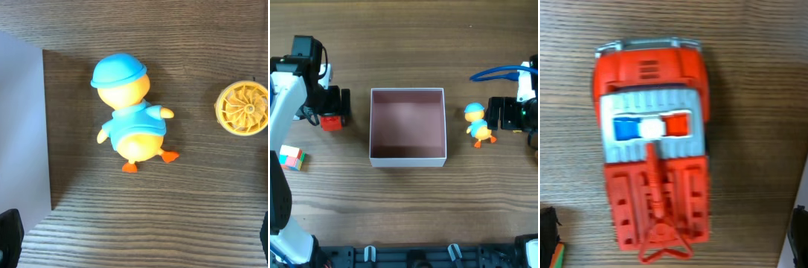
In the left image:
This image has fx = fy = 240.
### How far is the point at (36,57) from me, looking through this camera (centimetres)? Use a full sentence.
The distance between the lens and the point at (36,57) is 25.8 cm.

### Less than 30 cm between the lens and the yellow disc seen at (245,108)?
Yes.

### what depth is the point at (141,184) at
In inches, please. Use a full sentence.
Seen from the camera, the point at (141,184) lies at a depth of 10.6 in.

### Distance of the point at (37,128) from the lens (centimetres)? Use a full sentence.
The z-distance from the camera to the point at (37,128) is 26.0 cm.

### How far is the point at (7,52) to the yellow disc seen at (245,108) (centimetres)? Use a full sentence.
Measured point to point, the point at (7,52) and the yellow disc seen at (245,108) are 21.6 cm apart.

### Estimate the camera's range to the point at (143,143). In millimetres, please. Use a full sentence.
The point at (143,143) lies at roughly 218 mm from the camera.

